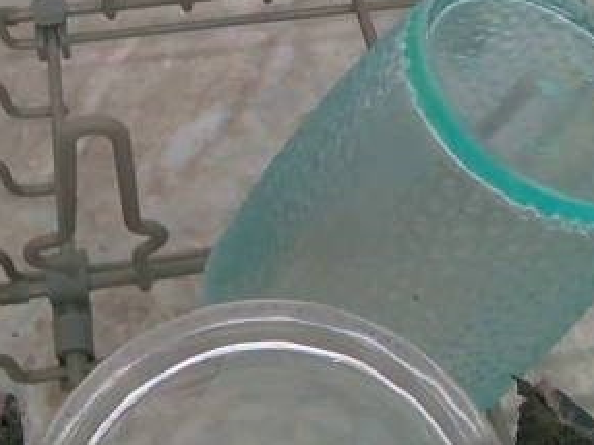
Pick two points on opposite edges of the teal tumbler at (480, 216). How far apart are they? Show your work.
Actual span ≈ 6.1 cm
Edge pixels: (327, 93), (590, 304)
Span in pixels = √((590 − 327)² + (304 − 93)²) = 337 px
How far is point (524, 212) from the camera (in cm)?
12.4
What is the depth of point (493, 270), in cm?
13.1
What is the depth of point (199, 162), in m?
0.297
